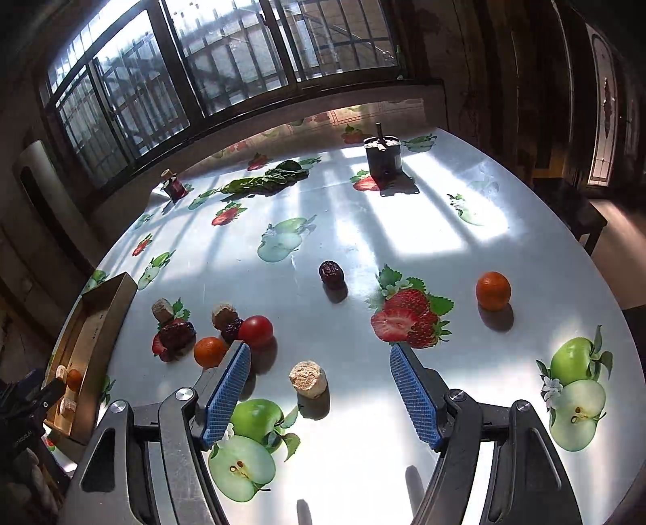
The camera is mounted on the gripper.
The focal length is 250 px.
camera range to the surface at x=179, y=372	213 millimeters
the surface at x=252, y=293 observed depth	264 millimeters
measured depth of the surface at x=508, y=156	858 millimeters
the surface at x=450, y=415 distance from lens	64 millimeters
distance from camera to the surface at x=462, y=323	175 millimeters
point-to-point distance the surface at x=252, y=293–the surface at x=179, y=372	119 millimeters
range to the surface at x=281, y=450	146 millimeters
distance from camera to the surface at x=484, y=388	135 millimeters
